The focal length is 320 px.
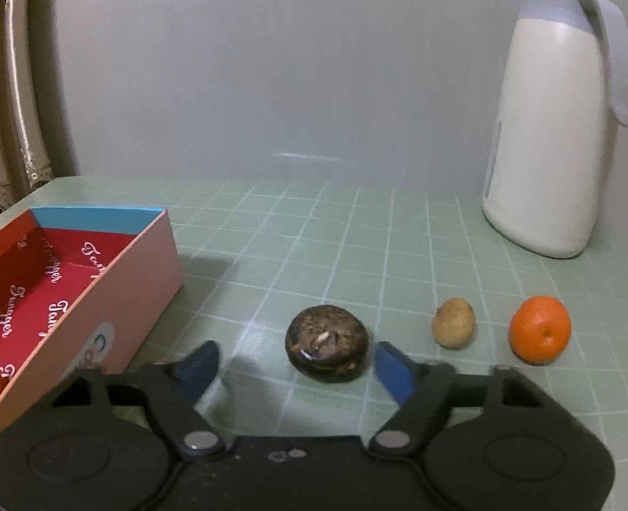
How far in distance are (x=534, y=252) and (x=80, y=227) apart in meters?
0.38

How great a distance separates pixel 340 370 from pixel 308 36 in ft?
1.14

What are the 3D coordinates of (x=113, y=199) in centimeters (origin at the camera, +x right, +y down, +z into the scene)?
(-24.4, -7.1, 33.8)

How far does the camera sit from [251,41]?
32.7cm

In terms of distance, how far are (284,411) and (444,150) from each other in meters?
0.33

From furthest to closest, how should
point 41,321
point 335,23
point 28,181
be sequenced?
point 28,181, point 335,23, point 41,321

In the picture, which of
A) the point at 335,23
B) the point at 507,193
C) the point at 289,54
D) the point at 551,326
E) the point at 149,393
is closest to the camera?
the point at 149,393

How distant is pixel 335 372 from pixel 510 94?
259 mm

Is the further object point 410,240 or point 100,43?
point 100,43

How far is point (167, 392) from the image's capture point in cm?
7.0

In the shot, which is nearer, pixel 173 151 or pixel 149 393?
pixel 149 393

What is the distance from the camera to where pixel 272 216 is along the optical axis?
0.29 meters

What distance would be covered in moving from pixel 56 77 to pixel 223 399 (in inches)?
26.45

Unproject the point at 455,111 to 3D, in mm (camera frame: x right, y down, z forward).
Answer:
(158, -161, 313)

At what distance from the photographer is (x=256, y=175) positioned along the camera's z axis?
42.3 cm

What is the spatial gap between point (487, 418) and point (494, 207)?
25.8 centimetres

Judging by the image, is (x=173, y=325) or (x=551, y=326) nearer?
(x=551, y=326)

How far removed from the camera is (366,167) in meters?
0.38

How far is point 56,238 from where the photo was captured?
8.28 inches

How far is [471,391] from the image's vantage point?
7.5 cm

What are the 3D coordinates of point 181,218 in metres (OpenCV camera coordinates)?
(-0.127, -0.037, 0.292)

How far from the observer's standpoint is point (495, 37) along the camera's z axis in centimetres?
25.1

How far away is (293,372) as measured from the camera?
153 millimetres
